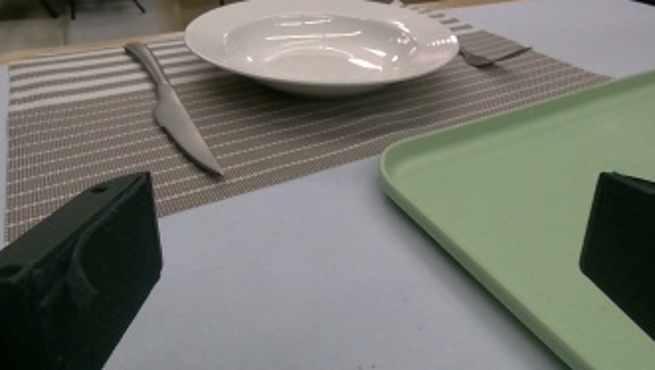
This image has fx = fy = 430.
Of the bare light green tray at (541, 202) and the striped grey placemat at (86, 121), the one nearer the lens is the bare light green tray.
The distance between the lens and the knife at (173, 109) is 282 millimetres.
Seen from the camera, the white deep plate at (321, 44) lies at a depth of 385 millimetres.
Point (337, 190) and the knife at (173, 109) are 131 millimetres apart.
The depth of point (392, 202) is 224 millimetres.
In the depth comparison of point (236, 139) and point (448, 266), the closer one is point (448, 266).
The image puts point (337, 190) at a depth of 230 millimetres.
Comparing point (398, 258) and point (464, 84), the smaller distance from the camera belongs to point (398, 258).
